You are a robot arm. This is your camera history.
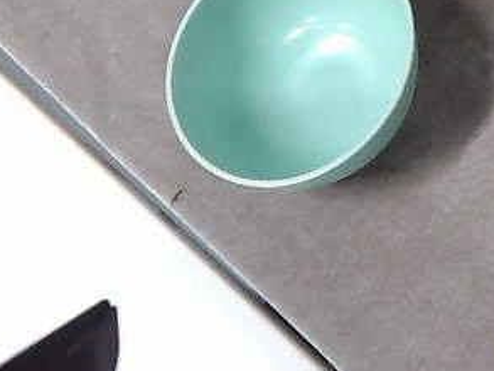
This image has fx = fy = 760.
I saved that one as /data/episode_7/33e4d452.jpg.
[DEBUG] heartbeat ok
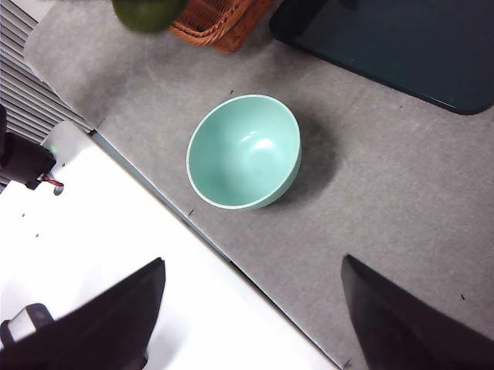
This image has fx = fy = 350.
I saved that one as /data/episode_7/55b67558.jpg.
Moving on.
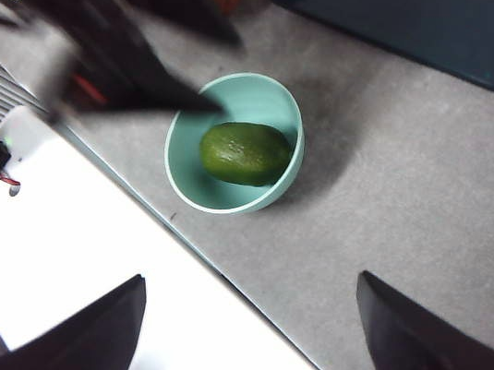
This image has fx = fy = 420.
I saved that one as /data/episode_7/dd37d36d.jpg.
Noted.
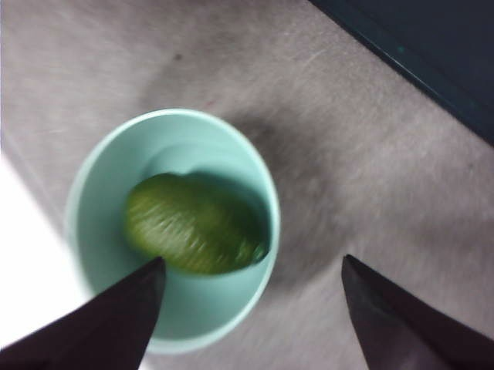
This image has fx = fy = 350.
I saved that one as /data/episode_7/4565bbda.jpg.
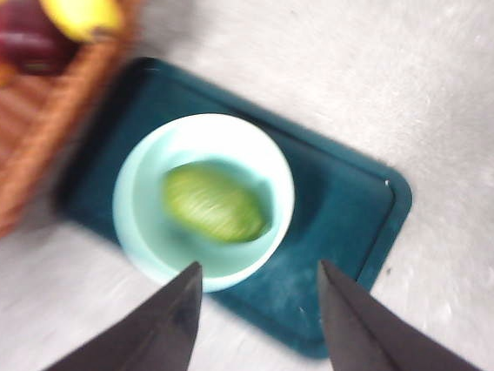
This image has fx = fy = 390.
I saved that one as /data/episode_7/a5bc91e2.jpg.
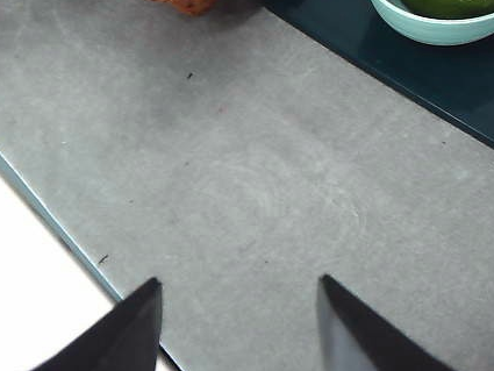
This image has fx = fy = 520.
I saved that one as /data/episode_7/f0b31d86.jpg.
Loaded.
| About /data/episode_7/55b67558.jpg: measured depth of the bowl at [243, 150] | 391 millimeters. |
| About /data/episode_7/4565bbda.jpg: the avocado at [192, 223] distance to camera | 185 millimeters. |
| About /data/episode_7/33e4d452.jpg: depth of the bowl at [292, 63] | 386 millimeters. |
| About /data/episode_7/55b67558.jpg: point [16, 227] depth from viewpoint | 510 millimeters. |
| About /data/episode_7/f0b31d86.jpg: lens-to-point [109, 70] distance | 439 millimeters. |
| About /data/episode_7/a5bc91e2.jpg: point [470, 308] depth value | 289 millimeters. |
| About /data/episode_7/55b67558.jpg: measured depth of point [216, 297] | 356 millimeters. |
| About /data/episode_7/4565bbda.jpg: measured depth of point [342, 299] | 204 millimeters. |
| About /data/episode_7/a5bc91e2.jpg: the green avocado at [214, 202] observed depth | 273 millimeters. |
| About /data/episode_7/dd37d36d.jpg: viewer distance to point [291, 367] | 314 millimeters. |
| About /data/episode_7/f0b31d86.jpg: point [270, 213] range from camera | 362 millimeters. |
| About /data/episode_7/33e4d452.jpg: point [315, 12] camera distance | 377 millimeters. |
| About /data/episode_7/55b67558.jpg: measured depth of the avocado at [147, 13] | 227 millimeters. |
